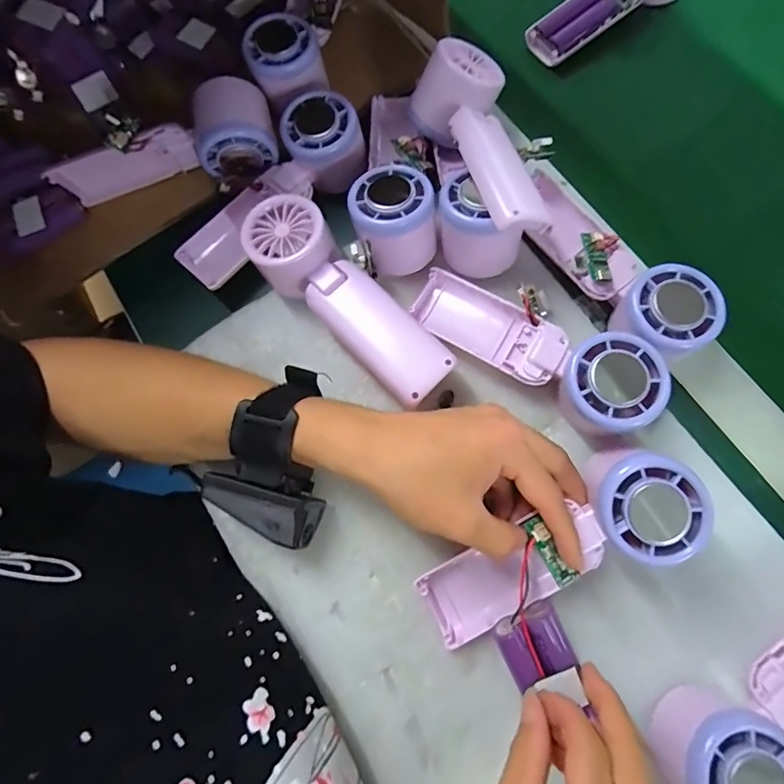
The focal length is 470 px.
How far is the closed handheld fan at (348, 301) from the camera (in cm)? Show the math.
Edge pixels: (255, 206), (429, 397)
True span ≈ 17.1 cm
Span in the image = √((429 − 255)² + (397 − 206)²) = 258 px
Distance from the camera = focal length × true span ÷ span in the image = 470 × 17.1 ÷ 258 = 31.2 cm
